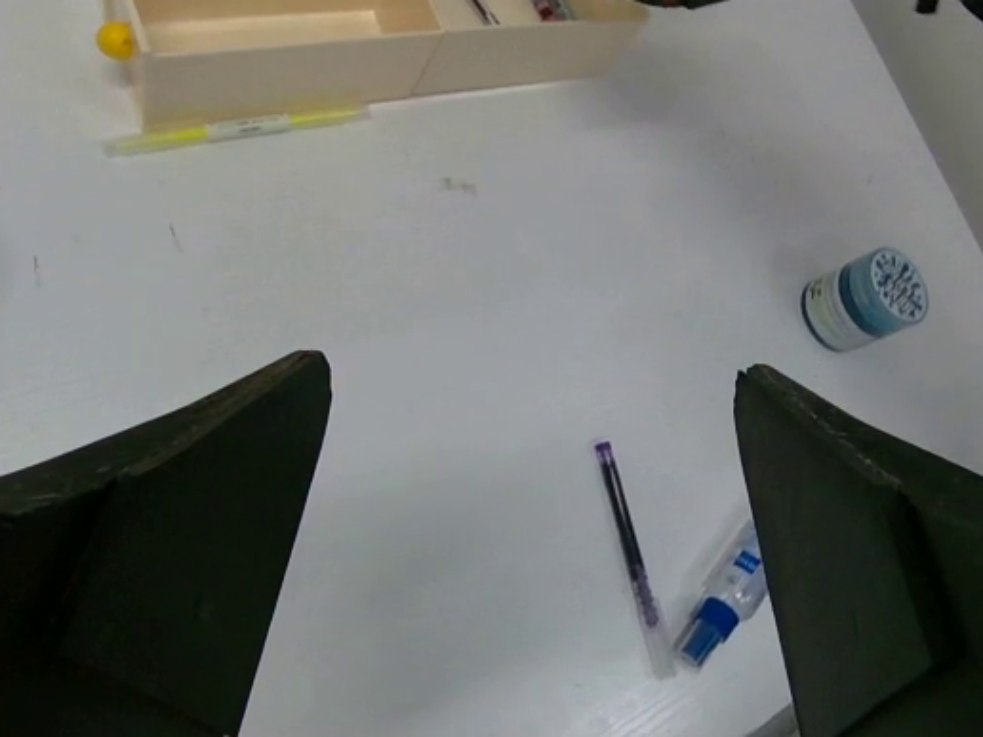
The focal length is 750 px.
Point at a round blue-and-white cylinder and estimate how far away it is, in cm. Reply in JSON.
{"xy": [869, 301], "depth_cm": 55.4}
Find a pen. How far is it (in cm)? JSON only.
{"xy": [648, 608], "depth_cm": 44.7}
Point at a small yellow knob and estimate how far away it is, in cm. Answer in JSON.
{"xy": [115, 37], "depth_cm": 37.8}
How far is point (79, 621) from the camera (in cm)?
7.4
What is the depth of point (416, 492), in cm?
41.2
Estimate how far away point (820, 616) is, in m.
0.101
